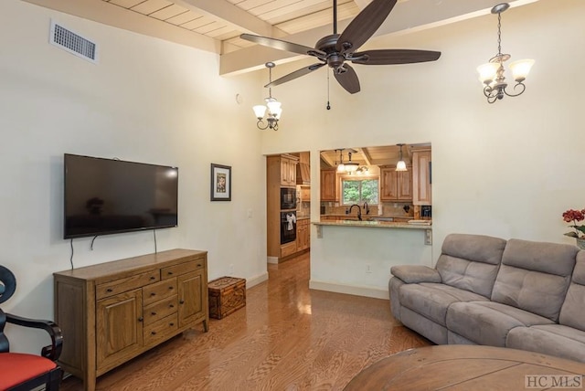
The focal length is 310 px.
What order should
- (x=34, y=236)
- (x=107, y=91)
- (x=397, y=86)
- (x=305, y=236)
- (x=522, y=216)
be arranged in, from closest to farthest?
(x=34, y=236) → (x=107, y=91) → (x=522, y=216) → (x=397, y=86) → (x=305, y=236)

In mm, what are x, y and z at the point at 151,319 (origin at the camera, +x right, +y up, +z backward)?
(-1264, -1109, -2770)

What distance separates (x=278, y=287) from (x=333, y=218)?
12.6 ft

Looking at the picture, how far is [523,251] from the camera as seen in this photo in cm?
296

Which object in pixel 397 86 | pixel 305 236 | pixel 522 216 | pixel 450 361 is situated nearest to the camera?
pixel 450 361

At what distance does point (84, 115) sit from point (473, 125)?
4306mm

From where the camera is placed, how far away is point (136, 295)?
2645 mm

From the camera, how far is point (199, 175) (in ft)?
13.4

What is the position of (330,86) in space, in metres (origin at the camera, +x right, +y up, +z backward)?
(0.59, 1.69, -4.79)

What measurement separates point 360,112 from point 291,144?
48.0 inches

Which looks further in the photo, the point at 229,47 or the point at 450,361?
the point at 229,47

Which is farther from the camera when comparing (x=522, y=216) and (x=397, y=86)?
(x=397, y=86)

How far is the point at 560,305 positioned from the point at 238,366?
275 cm

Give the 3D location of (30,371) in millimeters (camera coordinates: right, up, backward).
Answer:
(-1494, -1004, -1765)

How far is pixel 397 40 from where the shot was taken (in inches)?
169

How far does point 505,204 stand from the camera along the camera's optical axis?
3.73 meters

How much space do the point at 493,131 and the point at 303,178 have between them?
177 inches

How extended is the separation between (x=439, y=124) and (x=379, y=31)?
1507 mm

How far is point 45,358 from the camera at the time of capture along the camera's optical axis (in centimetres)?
193

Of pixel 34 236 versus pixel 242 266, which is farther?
pixel 242 266

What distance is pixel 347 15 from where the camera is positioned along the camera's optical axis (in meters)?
3.77

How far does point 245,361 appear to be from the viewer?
2.75m

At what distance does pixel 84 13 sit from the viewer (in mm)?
2797
